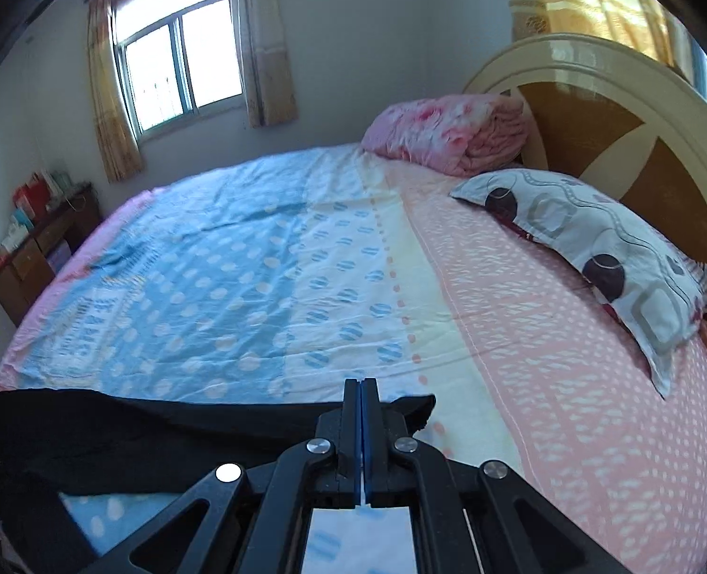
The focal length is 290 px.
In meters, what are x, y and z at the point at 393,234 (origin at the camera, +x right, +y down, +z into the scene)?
(0.074, -0.100, 0.536)

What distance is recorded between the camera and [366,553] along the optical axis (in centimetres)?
15.5

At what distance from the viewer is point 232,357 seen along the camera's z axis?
0.353 meters

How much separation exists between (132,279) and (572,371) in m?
0.846

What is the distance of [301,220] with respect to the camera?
2.040 ft

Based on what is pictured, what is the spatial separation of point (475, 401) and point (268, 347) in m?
0.260

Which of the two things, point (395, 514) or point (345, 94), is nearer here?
point (395, 514)

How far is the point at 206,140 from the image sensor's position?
175.6 centimetres

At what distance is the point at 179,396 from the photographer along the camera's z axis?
0.308 m

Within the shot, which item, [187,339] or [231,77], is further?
[231,77]

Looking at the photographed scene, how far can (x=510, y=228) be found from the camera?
1.686ft

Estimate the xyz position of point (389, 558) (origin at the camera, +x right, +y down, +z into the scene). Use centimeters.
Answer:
(2.8, 20.8, 14.9)

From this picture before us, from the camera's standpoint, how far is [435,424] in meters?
0.253

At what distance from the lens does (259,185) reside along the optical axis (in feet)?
2.917

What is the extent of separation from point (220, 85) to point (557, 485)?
8.150ft

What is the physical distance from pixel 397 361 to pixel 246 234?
0.453 metres

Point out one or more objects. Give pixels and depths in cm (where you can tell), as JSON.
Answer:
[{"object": "patterned pillow", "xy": [598, 251], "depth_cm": 33.6}, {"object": "wooden headboard", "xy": [635, 128]}, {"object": "folded pink quilt", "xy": [451, 128], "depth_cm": 74.6}, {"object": "pants", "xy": [140, 430], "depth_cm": 22.2}]

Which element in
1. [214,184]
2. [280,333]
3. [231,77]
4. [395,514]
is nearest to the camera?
[395,514]
